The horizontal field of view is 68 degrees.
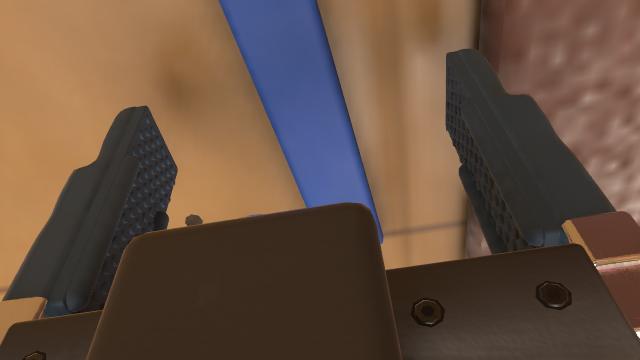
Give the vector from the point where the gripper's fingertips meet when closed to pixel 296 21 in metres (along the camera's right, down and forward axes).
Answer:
(-0.001, -0.030, -0.004)

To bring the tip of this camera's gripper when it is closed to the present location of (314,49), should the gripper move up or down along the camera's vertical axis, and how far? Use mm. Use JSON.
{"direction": "up", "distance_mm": 23}

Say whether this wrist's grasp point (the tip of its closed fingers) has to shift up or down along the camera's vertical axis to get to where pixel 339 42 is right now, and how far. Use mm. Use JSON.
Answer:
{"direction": "up", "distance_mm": 28}

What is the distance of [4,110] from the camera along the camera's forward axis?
7.09 inches

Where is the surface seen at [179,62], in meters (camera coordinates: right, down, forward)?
(-0.051, -0.043, 0.171)

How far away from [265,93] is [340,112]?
1.14 inches

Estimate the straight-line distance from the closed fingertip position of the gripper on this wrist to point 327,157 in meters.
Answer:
0.037

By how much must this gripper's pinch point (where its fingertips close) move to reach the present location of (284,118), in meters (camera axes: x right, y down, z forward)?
(-0.007, -0.002, 0.020)

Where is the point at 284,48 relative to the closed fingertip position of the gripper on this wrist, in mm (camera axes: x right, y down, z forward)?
(-6, -23, 2)

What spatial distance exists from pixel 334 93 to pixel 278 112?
0.072 ft

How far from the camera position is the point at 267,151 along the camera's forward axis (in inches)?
7.86

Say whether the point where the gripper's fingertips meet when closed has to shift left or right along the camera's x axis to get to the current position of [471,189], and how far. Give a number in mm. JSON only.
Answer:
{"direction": "right", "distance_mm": 48}

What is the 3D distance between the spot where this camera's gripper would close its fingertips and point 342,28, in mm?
35

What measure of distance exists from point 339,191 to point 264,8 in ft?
0.277

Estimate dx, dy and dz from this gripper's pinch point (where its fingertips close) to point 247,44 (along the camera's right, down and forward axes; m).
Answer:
(-0.018, -0.024, 0.000)

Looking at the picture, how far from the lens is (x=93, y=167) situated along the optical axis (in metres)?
0.127

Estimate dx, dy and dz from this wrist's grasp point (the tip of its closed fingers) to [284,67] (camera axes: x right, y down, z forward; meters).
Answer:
(-0.006, -0.017, 0.006)

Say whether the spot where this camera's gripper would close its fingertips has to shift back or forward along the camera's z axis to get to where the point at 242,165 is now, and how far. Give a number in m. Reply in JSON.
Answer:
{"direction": "forward", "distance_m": 0.047}

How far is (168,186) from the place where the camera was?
0.511 feet

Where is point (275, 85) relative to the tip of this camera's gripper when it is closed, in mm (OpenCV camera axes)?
(-10, -12, 11)
